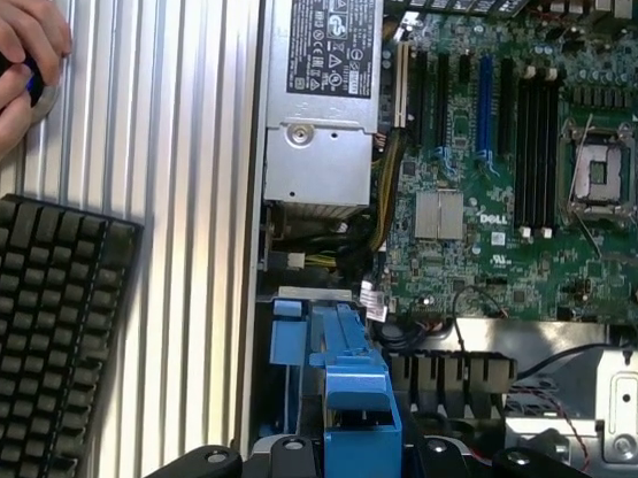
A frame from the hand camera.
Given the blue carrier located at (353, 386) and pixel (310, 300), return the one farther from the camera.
pixel (310, 300)
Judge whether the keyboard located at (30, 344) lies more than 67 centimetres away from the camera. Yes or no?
no
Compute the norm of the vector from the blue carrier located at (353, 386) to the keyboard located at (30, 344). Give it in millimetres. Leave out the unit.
372
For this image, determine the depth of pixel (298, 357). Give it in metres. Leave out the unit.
0.271
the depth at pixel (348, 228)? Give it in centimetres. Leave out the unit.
41.2
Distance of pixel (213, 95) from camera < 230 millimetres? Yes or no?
no
